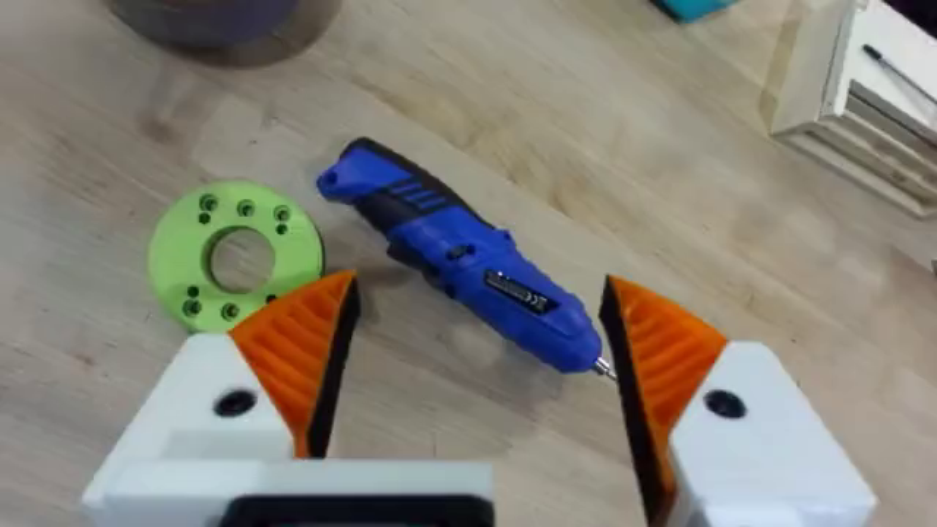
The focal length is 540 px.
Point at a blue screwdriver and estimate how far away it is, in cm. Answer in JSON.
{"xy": [469, 271], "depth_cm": 31.0}
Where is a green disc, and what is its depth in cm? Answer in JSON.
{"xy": [236, 255], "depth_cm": 31.7}
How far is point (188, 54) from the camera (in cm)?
31.8
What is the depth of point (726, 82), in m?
0.428
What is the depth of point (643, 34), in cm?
40.9
